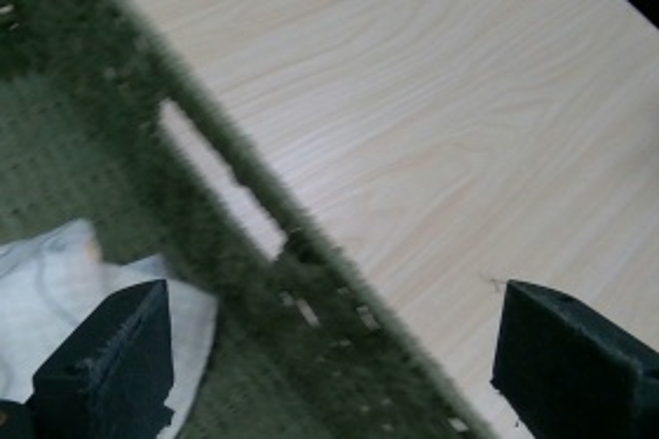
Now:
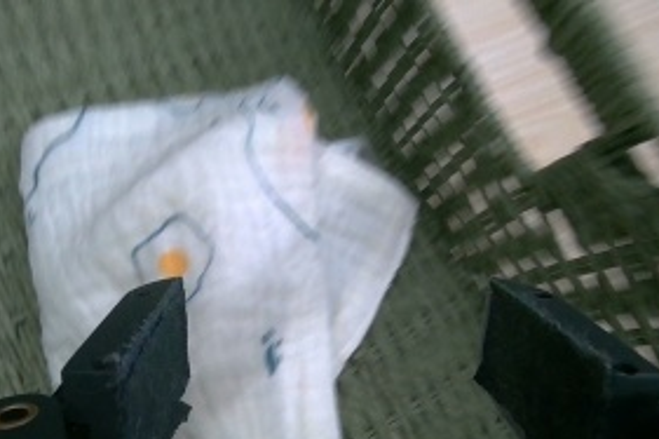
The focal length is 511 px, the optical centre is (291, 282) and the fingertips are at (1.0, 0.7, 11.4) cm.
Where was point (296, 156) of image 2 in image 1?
[85, 283]
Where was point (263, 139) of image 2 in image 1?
[53, 275]
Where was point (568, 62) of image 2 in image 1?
[251, 189]
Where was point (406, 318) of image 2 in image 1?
[225, 396]
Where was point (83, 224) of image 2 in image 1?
out of view
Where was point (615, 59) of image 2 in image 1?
[269, 186]
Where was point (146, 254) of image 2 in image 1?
out of view
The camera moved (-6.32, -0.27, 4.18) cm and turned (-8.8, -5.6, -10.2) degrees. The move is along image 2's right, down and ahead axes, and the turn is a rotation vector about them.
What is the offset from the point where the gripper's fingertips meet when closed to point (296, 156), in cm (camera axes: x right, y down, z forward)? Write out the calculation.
In image 1: (85, 283)
Lens distortion: small
With the camera's turn undone = (85, 283) rotated by (8.8, 5.6, 10.2) degrees = (148, 174)
Disparity in x = 148 − 296 = -148 px
Pixels from centre = 148 − 291 = -143 px
Depth = (focal length × move right − pixels from centre × move ahead) ÷ disparity = (511 × (-6.32) − (-143) × 4.18) ÷ (-148) = (-3229.52 − (-597.74)) ÷ (-148) = -2631.78 ÷ (-148) = 17.8 cm
Right of the camera = (x − centre x) × depth ÷ focal length = (296 − 291) × 17.8 ÷ 511 = 0.2 cm
Down from the camera = (y − centre y) × depth ÷ focal length = (156 − 282) × 17.8 ÷ 511 = -4.4 cm
From the fingertips = (right, down, depth) − fingertips = (0.2, -4.4, 17.8) − (1.0, 0.7, 11.4) = (-0.8, -5.1, 6.4) cm
If I closed now, would that point be between the fingertips? no
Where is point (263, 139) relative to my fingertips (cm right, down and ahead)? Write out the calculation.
In image 1: (53, 275)
Lens distortion: small
With the camera's turn undone = (53, 275) rotated by (8.8, 5.6, 10.2) degrees = (119, 161)
Disparity in x = 119 − 263 = -144 px
Pixels from centre = 119 − 291 = -172 px
Depth = (focal length × move right − pixels from centre × move ahead) ÷ disparity = (511 × (-6.32) − (-172) × 4.18) ÷ (-144) = (-3229.52 − (-718.96)) ÷ (-144) = -2510.56 ÷ (-144) = 17.4 cm
Right of the camera = (x − centre x) × depth ÷ focal length = (263 − 291) × 17.4 ÷ 511 = -1.0 cm
Down from the camera = (y − centre y) × depth ÷ focal length = (139 − 282) × 17.4 ÷ 511 = -4.9 cm
From the fingertips = (right, down, depth) − fingertips = (-1.0, -4.9, 17.4) − (1.0, 0.7, 11.4) = (-2.0, -5.6, 6.0) cm
If I closed now, would that point be between the fingertips? no
